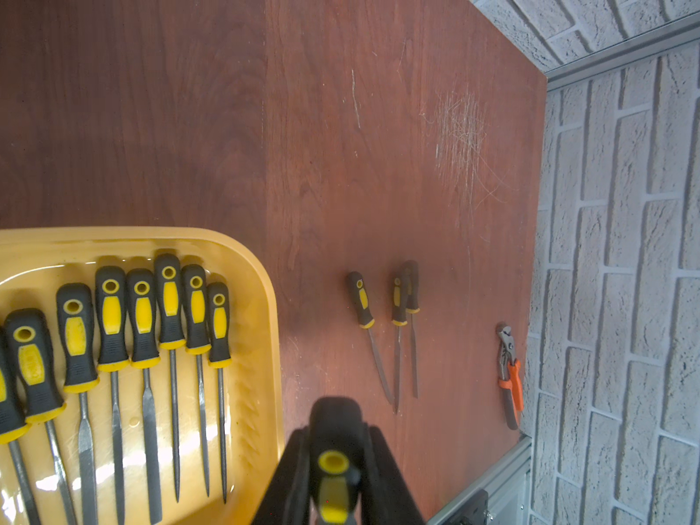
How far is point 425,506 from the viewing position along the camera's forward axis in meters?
0.435

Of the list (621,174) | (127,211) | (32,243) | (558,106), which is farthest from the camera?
(558,106)

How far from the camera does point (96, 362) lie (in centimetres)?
18.0

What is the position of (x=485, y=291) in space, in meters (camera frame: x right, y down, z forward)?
(0.230, 0.047, 0.510)

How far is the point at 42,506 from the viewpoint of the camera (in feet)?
0.551

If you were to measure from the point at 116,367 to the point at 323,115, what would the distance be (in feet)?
0.833

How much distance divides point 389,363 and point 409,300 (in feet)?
0.253

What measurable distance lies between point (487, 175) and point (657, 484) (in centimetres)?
60.0

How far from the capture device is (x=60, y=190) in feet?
0.565

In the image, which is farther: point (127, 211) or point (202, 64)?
point (202, 64)

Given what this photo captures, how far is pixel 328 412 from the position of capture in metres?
0.082

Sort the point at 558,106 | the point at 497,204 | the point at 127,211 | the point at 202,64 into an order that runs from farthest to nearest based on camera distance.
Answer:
the point at 558,106 → the point at 497,204 → the point at 202,64 → the point at 127,211

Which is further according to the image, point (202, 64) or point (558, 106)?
point (558, 106)

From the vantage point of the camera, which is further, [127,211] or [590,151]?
[590,151]

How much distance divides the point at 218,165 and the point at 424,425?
404mm

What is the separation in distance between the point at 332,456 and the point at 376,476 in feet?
0.038

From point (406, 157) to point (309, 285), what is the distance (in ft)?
0.634

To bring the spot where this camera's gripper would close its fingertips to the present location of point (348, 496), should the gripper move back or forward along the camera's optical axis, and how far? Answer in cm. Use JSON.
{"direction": "back", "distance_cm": 2.2}

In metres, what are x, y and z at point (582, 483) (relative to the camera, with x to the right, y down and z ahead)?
(0.483, 0.430, 0.620)

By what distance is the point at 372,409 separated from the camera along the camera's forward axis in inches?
13.78

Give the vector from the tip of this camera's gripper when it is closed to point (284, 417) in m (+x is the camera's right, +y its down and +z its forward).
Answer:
(-0.059, 0.087, 0.183)

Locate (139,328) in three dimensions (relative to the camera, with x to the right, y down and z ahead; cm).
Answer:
(-13.8, 4.1, 18.6)

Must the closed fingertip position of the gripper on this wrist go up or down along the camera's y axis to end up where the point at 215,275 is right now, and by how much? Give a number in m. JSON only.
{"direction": "up", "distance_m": 0.043}

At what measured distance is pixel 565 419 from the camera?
63.9 centimetres

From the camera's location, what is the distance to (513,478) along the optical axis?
2.071 feet

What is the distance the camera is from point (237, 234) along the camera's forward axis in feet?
0.787

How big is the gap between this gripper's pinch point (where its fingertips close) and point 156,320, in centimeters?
17.1
